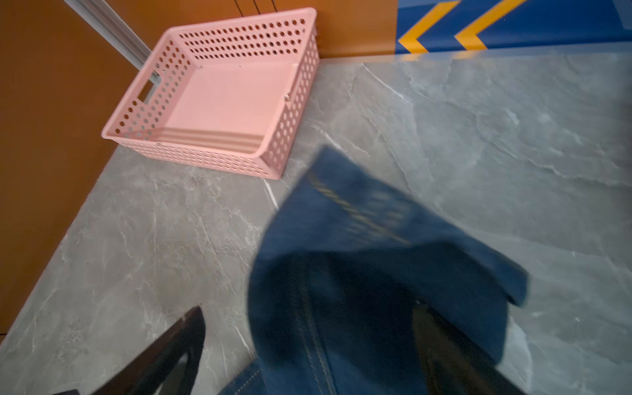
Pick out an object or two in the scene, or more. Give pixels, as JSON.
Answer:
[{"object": "empty pink perforated basket", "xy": [205, 160]}, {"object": "denim", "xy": [376, 273]}]

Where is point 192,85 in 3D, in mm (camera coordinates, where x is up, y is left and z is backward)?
(222, 261, -500)

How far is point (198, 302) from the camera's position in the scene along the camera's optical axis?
30.9 cm

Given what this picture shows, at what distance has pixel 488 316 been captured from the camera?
21.4cm

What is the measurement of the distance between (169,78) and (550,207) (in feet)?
2.117

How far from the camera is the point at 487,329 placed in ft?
0.694

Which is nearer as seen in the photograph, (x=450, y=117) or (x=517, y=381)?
(x=517, y=381)

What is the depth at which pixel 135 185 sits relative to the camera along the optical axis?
438 mm

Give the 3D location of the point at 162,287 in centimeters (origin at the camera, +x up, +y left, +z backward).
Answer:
(-13.6, 22.0, -33.5)

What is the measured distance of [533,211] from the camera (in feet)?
0.779

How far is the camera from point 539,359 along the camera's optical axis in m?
0.197

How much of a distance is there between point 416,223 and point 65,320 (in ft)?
1.857

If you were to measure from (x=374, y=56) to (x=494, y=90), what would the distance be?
0.201m

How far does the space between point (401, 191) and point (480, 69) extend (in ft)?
0.687

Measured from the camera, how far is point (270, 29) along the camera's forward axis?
38.7 cm

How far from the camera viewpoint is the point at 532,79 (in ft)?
0.949

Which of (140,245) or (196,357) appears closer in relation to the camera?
(196,357)

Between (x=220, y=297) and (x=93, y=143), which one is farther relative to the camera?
(x=93, y=143)
